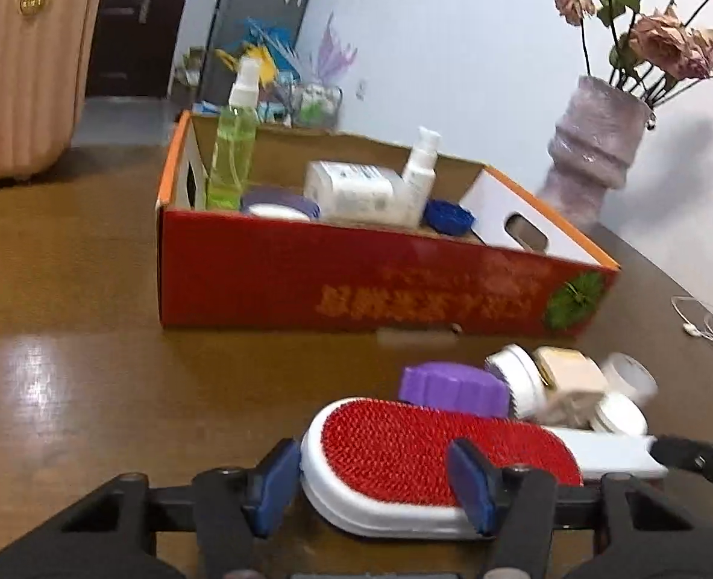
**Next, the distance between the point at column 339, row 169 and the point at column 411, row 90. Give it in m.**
That's roughly 1.242 m.

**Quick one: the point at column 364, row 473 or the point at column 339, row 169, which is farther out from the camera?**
The point at column 339, row 169, by depth.

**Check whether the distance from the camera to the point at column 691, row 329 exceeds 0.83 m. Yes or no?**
No

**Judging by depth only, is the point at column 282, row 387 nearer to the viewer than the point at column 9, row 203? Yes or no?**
Yes

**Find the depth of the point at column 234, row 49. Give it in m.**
I'd estimate 2.454 m.

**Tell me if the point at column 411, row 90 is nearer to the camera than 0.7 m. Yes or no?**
No

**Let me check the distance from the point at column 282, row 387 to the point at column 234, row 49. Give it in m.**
Somewhere around 2.818 m.

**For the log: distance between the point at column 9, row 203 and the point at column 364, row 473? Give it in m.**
Just about 0.379 m.

